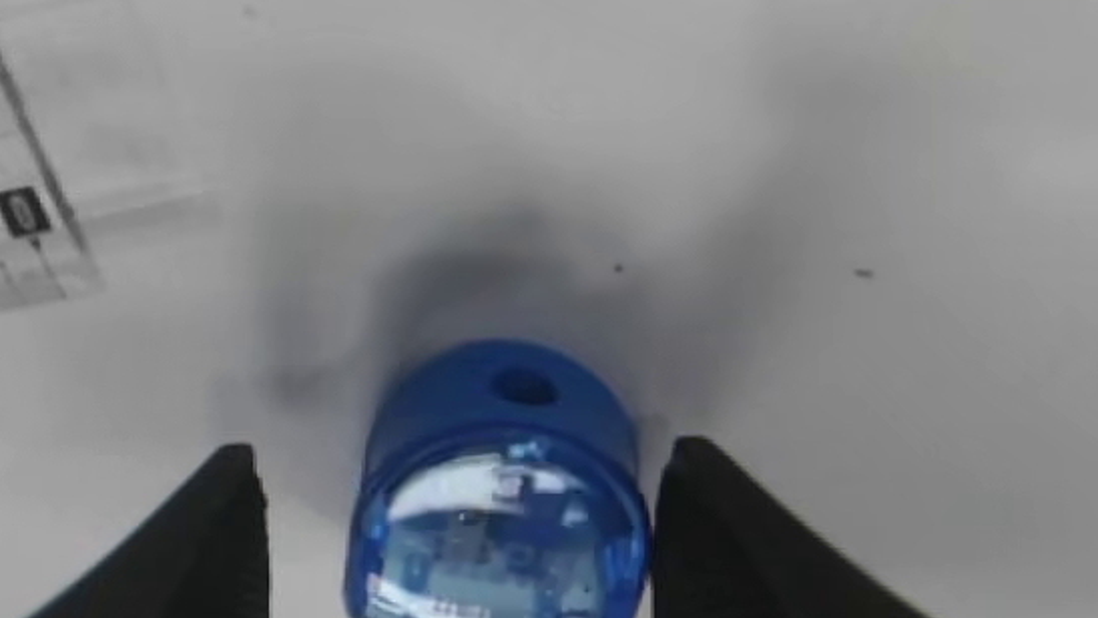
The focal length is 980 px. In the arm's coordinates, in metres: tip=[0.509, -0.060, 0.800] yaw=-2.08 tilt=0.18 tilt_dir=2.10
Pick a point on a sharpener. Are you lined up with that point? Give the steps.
Sharpener: pixel (500, 508)
Going straight down, the gripper lands at: (454, 472)
Gap right in the picture ~ 0.006 m
Gap up in the picture ~ 0.001 m
Picture right, in the arm's axes = (cos(yaw), sin(yaw)) = (cos(-2.08), sin(-2.08)) = (-0.487, -0.873)
Picture up, in the arm's axes = (-sin(yaw), cos(yaw)) = (0.873, -0.487)
Move = gap right * picture right + gap up * picture up = 0.006 * (-0.487, -0.873) + 0.001 * (0.873, -0.487) = (-0.002, -0.006) m
Goal = tip + move = (0.509, -0.060) + (-0.002, -0.006) = (0.507, -0.066) m
Distance to move = sqrt((-0.002)**2 + (-0.006)**2) = 0.006 m
Lined up (within 0.02 m)? 0.006 < 0.02, so yes
